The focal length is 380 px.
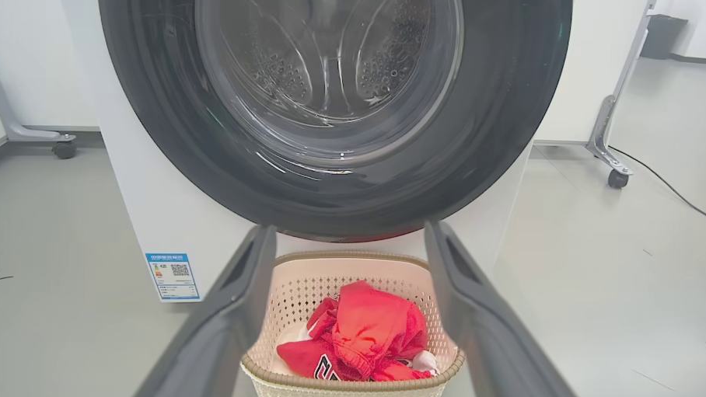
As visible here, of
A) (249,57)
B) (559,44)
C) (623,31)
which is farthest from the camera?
(623,31)

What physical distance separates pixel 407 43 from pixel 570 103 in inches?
36.53

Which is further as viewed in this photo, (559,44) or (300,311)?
(300,311)

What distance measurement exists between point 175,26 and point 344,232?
0.33m

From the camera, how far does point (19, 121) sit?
112.0cm

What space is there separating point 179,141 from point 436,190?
0.33m

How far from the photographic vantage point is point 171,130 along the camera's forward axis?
1.559 ft

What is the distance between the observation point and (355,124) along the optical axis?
1.718 ft

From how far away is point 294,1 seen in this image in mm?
461

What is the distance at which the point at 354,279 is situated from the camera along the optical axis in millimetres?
606

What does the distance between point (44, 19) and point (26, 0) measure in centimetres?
5.9

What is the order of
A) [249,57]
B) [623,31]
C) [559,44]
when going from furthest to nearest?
1. [623,31]
2. [249,57]
3. [559,44]

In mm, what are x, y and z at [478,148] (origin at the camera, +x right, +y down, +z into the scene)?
(143, -57, 434)

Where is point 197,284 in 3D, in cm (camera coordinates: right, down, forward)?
(-26.6, 15.0, 65.3)

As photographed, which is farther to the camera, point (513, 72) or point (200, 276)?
point (200, 276)

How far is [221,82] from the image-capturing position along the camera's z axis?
1.579 feet

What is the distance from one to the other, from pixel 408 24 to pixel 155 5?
29.2cm

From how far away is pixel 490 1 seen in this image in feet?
1.27

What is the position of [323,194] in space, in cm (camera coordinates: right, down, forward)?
(-3.8, -0.4, 50.4)

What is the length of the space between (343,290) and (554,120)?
0.99m

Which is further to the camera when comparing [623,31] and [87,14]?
[623,31]

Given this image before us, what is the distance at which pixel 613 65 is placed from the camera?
3.644 feet

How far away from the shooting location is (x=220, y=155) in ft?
1.61
